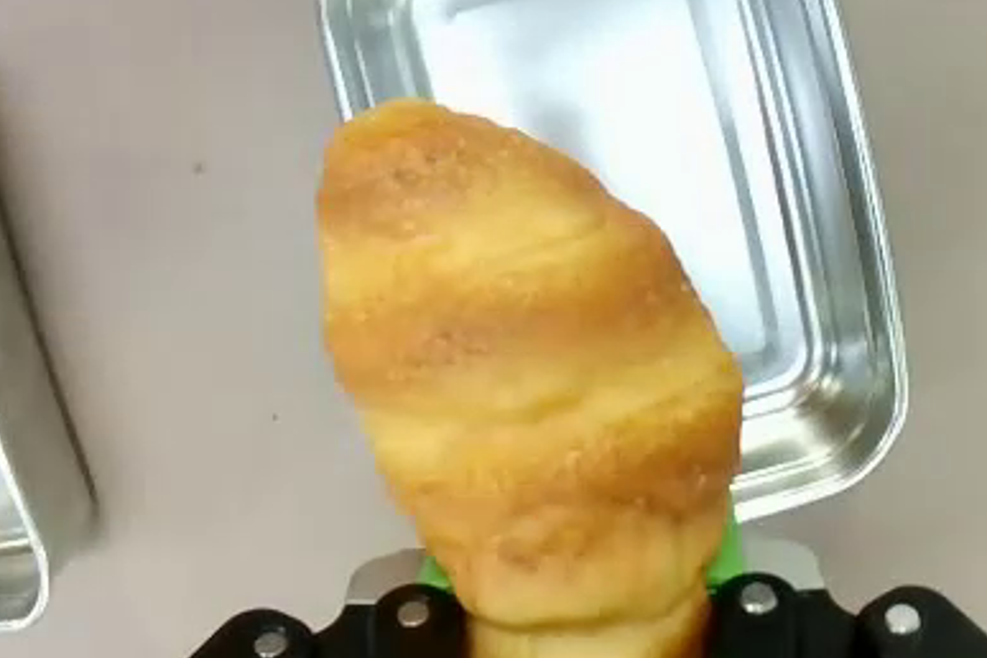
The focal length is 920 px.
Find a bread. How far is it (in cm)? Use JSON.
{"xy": [541, 376], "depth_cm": 10.1}
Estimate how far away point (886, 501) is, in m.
0.30
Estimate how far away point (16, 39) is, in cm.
27.5
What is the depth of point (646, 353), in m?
0.10
